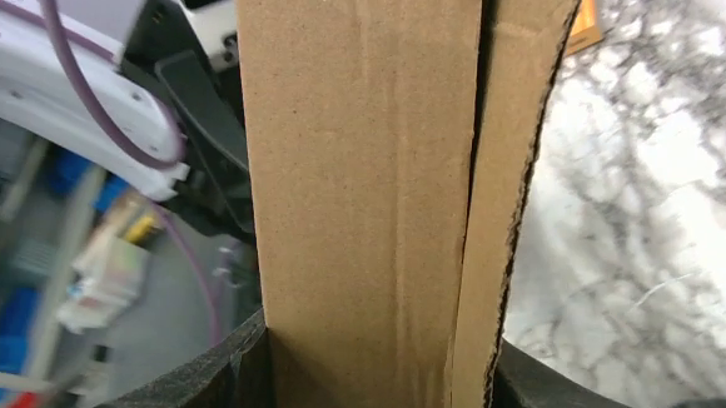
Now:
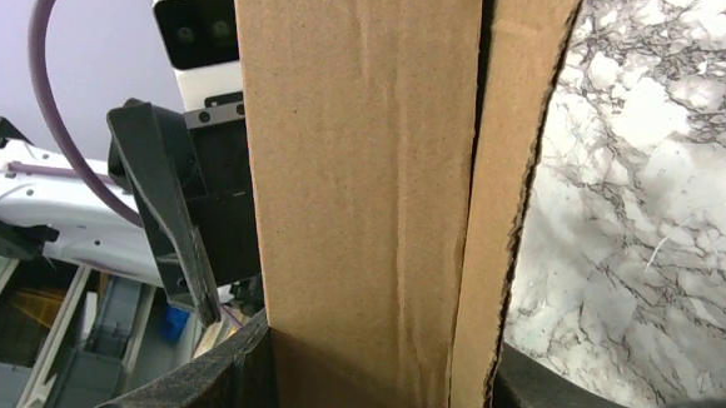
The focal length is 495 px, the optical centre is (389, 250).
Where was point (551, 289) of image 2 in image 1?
[526, 294]
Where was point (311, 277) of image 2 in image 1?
moved
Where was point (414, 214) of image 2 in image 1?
moved
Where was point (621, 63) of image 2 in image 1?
[662, 84]
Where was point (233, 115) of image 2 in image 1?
hidden
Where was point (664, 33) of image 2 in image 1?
[717, 69]
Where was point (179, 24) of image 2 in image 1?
moved
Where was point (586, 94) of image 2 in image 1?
[615, 102]
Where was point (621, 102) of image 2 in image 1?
[652, 125]
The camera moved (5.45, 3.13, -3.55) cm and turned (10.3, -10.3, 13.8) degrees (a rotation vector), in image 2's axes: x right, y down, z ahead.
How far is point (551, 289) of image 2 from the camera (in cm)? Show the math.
Match in image 1: (526, 294)
Lens distortion: small
With the camera's turn undone = (526, 294) rotated by (-10.3, 10.3, -13.8) degrees = (652, 343)
Shift in x = 652 - 551 = 101 px
Pixels from centre = 652 - 389 = 263 px
Depth = (focal length × move right - pixels from centre × move ahead) / shift = (495 × 5.45 - 263 × (-3.55)) / 101 = (2697.75 - (-933.65)) / 101 = 3631.4 / 101 = 36.0 cm
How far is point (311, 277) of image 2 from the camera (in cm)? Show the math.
Match in image 1: it moved, so can't triangulate
Depth ≈ 9.8 cm
